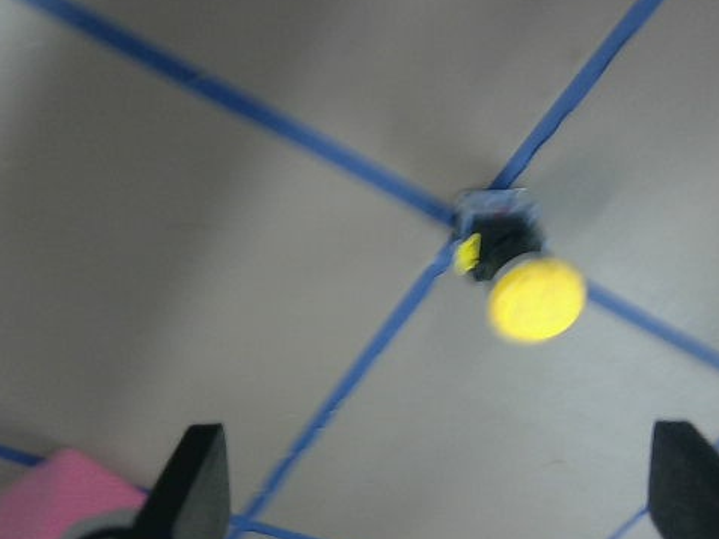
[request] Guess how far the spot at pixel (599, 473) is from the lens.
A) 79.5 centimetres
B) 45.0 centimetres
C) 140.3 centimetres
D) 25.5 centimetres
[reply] B
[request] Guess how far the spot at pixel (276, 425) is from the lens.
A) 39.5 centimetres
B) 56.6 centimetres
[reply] A
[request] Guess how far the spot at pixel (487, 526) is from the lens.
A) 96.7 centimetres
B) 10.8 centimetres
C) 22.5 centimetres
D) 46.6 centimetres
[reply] D
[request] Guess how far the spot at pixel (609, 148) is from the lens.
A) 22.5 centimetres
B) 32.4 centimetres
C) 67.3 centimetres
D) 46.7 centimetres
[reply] B
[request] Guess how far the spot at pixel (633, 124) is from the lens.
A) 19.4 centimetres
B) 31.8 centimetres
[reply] B
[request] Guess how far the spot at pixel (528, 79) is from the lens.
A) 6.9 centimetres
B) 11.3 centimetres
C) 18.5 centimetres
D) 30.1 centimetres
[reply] D
